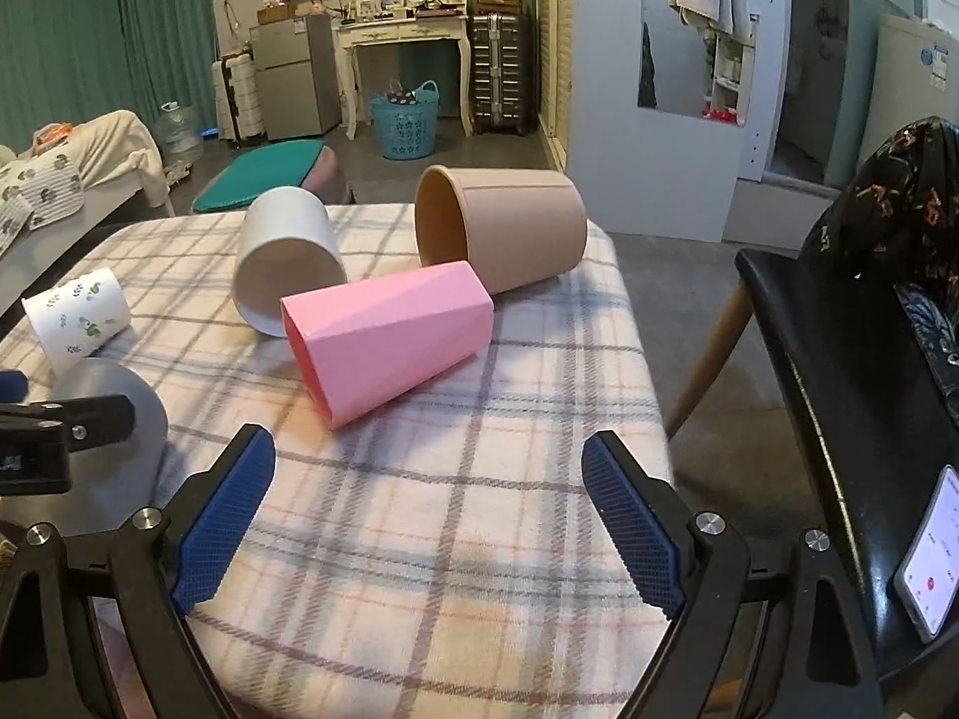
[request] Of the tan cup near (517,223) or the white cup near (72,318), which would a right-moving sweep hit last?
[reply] The tan cup
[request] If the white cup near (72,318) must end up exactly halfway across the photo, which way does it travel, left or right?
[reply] Right
